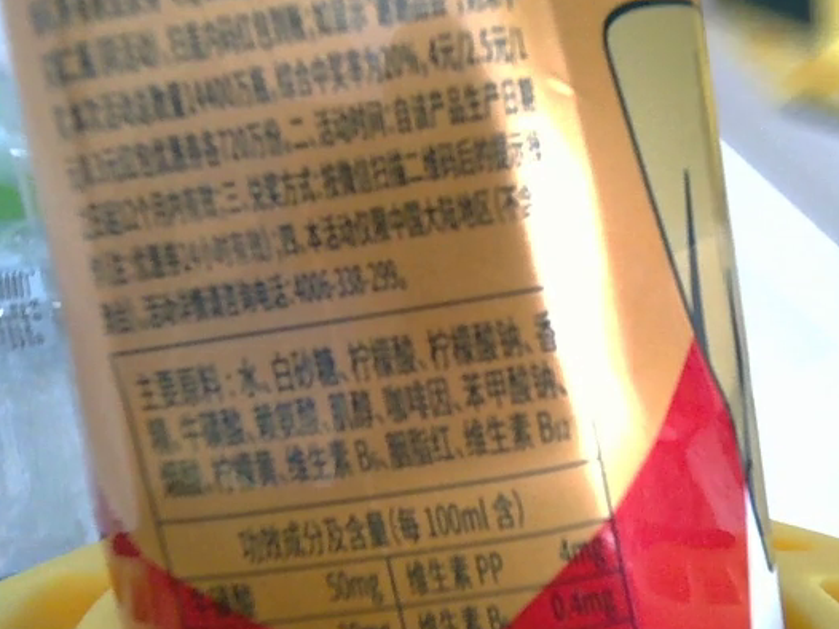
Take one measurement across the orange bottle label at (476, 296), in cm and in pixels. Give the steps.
Physical size ≈ 5.5 cm
Opposite edges: (74, 349), (732, 263)
Apparent size = √((732 − 74)² + (349 − 263)²) = 664 px
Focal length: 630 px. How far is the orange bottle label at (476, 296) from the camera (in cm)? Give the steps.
Distance = focal length × physical size ÷ apparent size = 630 × 5.5 ÷ 664 = 5.2 cm
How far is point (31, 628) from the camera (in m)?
0.061
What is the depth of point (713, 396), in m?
0.053
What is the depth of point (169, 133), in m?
0.048
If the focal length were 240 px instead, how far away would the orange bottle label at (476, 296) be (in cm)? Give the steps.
Distance = focal length × physical size ÷ apparent size = 240 × 5.5 ÷ 664 = 2.0 cm
